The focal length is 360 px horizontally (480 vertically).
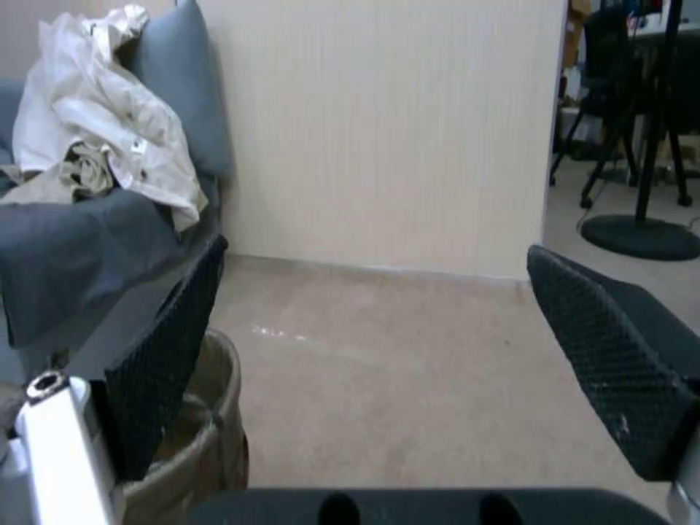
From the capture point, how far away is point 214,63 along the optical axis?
1.290m

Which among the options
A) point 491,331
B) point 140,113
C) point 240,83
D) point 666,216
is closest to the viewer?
point 491,331

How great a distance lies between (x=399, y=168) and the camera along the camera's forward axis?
48.17 inches

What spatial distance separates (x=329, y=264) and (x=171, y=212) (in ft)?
1.827

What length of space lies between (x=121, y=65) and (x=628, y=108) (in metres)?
2.273

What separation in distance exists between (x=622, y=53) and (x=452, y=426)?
1966mm

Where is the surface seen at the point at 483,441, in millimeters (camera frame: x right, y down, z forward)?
(251, 258, 673)

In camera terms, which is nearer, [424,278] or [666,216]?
[424,278]

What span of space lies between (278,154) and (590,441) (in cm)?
111.6

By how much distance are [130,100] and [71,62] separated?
22.5 cm

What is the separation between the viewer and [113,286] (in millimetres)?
951

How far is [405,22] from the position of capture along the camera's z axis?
111.3 centimetres

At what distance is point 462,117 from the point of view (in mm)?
1138

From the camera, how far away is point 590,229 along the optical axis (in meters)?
1.541

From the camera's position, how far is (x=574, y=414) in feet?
2.367

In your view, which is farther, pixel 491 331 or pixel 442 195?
pixel 442 195

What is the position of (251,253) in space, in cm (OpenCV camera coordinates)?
(-40.2, -2.1, 144.5)

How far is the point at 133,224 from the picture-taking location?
39.57 inches

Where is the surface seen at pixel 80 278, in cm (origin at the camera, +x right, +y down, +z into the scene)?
(-67.5, 3.4, 88.2)

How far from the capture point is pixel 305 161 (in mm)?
1299

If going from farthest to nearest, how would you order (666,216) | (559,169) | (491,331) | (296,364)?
(559,169), (666,216), (491,331), (296,364)

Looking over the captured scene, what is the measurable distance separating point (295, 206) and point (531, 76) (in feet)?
2.766

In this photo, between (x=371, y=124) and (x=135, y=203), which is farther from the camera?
(x=371, y=124)
